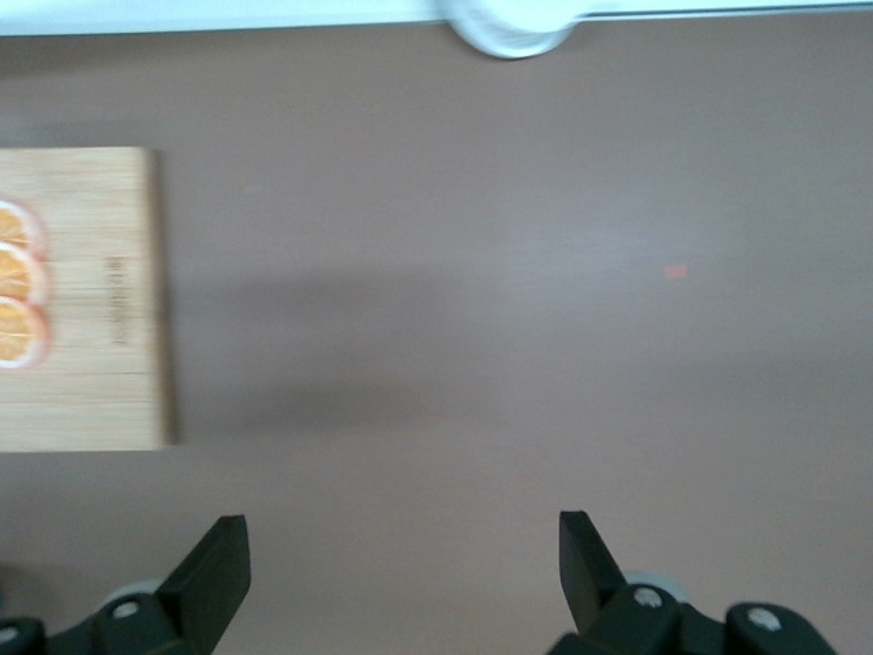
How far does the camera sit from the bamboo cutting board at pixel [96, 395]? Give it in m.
0.411 metres.
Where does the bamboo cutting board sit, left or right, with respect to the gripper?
Should be left.
